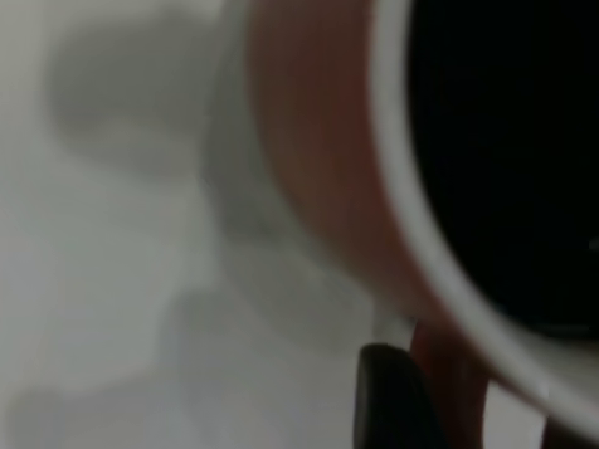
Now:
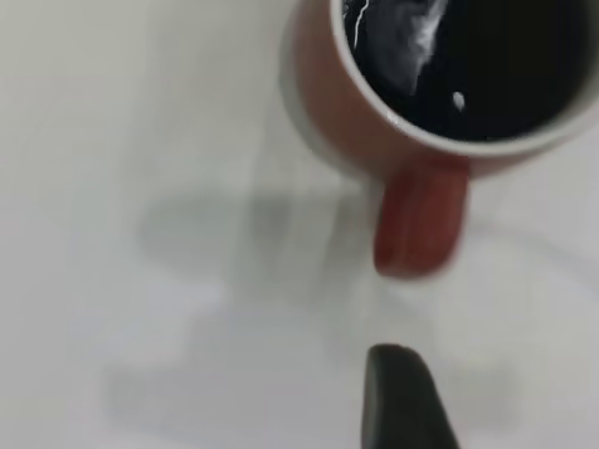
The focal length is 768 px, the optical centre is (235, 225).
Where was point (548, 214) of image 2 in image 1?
out of view
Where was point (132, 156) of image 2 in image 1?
out of view
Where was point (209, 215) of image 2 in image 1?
out of view
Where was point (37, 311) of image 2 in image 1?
out of view
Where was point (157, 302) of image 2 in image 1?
out of view
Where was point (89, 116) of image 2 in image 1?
out of view
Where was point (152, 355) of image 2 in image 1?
out of view
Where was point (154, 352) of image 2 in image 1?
out of view
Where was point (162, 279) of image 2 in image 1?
out of view
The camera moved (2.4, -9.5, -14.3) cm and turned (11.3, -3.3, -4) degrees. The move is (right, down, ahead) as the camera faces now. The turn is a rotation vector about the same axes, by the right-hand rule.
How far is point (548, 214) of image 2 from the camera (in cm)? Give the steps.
Match in image 1: out of view, so can't triangulate
Depth by eye ≈ 30.1 cm
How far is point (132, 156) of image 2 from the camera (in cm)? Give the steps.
Match in image 1: out of view, so can't triangulate
Depth by eye ≈ 31.0 cm
